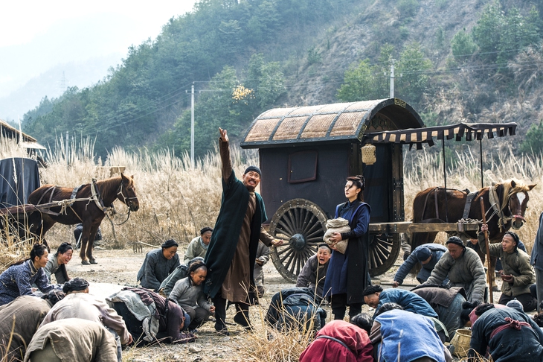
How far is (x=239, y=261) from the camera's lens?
690 cm

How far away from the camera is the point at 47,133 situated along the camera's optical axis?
48719mm

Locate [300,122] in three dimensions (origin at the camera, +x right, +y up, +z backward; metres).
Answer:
(0.46, 0.92, -10.48)

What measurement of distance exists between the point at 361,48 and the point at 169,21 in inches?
755

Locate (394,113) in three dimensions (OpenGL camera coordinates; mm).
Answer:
(2029, 1109, -11016)

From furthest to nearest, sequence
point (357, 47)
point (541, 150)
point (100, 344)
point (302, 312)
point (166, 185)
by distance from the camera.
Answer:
point (357, 47) > point (541, 150) > point (166, 185) > point (302, 312) > point (100, 344)

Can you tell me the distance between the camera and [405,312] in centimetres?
474

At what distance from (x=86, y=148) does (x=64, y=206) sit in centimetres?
618

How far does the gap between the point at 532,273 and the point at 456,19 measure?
3690 cm

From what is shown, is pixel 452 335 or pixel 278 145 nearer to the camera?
pixel 452 335

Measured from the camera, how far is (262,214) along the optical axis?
7.15 meters

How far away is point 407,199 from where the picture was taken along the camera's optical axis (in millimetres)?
14664

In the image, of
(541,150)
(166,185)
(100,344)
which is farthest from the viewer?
(541,150)

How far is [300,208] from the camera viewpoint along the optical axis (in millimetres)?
10359

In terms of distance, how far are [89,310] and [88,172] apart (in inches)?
498

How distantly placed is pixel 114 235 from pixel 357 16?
36.0 m

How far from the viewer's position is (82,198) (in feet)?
42.0

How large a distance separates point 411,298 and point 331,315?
227 centimetres

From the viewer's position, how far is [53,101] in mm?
66375

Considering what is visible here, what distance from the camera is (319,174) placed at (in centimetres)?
1035

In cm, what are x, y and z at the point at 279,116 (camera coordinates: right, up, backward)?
(13, 105, -1089)

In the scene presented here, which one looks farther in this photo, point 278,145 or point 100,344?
point 278,145

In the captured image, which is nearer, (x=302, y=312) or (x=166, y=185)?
(x=302, y=312)
